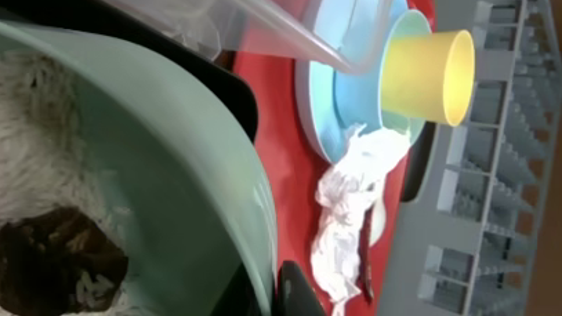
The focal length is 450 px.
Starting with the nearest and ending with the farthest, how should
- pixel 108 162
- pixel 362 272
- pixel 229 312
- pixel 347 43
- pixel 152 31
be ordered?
pixel 229 312
pixel 108 162
pixel 152 31
pixel 347 43
pixel 362 272

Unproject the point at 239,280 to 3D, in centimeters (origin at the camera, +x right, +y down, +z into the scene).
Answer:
(-0.7, 2.2, 8.2)

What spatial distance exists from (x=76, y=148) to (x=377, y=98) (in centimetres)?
24.3

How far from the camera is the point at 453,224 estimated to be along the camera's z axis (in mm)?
480

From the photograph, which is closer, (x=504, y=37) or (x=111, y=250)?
(x=111, y=250)

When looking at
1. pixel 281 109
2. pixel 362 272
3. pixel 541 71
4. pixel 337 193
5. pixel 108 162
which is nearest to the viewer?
pixel 108 162

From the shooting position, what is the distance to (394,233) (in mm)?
510

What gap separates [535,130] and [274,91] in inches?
27.56

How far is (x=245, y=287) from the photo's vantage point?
79 mm

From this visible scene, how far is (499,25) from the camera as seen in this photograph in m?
0.489

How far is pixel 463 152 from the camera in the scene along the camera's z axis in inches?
19.45

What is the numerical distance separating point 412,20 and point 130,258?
0.294m

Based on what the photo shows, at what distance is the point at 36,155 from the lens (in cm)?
12.1

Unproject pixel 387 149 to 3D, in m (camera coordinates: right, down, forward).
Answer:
(0.084, -0.007, 0.356)

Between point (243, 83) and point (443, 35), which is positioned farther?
point (443, 35)

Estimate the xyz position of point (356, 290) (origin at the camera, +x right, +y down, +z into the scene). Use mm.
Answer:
(69, 120, 417)

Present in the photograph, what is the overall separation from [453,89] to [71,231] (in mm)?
303

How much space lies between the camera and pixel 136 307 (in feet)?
0.442

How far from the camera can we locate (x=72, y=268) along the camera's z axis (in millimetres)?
125

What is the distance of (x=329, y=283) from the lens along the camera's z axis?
0.400 metres

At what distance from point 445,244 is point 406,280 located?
5.7cm

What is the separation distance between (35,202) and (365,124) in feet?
0.823

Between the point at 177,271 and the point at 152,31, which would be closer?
the point at 177,271
